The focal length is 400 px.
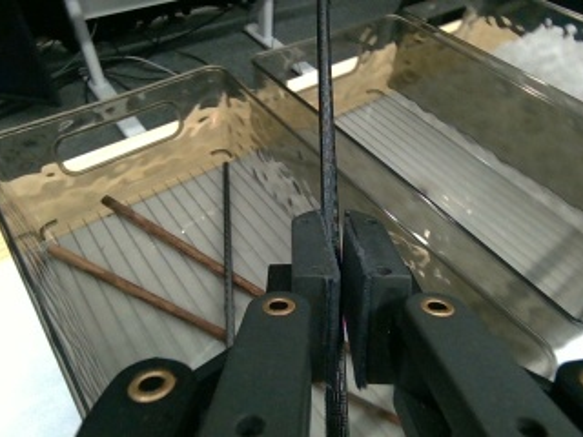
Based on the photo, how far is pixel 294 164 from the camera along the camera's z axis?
0.249m

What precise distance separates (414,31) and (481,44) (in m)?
0.163

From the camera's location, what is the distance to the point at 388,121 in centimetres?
36.4

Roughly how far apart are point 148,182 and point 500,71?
0.916 feet

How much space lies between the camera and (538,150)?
0.983ft

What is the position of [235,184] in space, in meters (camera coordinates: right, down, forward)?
(-0.042, -0.025, 0.299)

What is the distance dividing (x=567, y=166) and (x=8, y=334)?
38.4 centimetres

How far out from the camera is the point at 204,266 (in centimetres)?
25.3

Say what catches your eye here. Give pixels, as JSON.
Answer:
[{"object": "thin black chopstick", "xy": [327, 110]}]

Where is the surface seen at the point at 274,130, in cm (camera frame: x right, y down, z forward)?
(-1.1, -5.6, 25.0)

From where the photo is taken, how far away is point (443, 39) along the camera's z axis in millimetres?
325

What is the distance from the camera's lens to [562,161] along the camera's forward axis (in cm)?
28.9

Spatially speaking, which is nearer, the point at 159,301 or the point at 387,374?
the point at 387,374

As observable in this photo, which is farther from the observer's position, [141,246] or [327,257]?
[141,246]

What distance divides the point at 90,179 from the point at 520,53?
1.468ft

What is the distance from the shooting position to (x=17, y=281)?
24.3 centimetres

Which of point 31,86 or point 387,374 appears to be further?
point 31,86

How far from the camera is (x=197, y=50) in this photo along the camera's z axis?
5.385 feet
